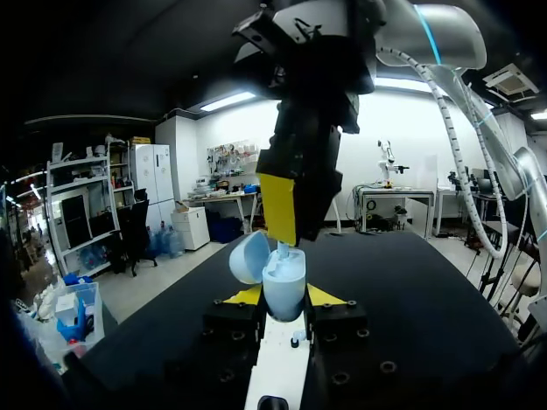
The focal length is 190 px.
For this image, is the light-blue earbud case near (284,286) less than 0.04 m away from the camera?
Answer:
no
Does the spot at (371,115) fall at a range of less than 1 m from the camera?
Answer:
no
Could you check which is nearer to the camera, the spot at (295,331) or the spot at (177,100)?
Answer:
spot at (295,331)
